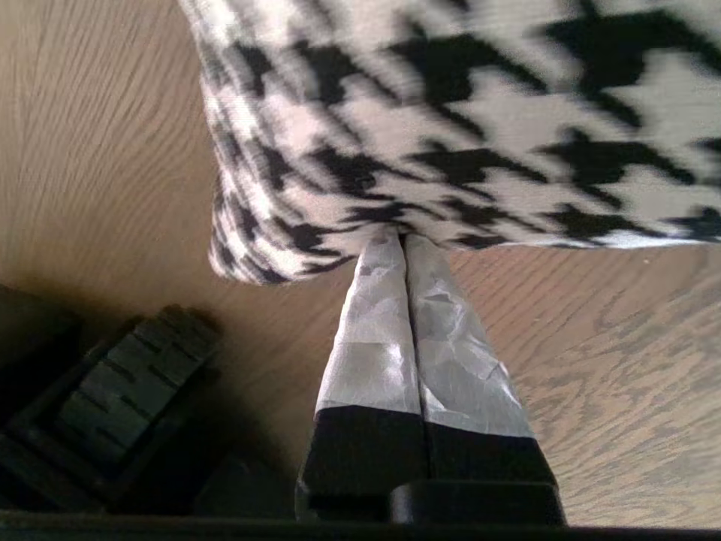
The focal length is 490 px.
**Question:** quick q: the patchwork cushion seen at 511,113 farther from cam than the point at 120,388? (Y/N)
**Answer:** N

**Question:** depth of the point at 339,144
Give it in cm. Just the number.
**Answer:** 8.8

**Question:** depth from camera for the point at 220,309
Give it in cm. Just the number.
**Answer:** 40.2

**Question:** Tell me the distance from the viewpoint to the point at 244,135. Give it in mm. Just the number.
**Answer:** 104

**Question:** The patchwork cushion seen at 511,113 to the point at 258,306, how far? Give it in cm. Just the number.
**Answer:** 33.1

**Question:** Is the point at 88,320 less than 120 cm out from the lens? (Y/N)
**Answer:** Y

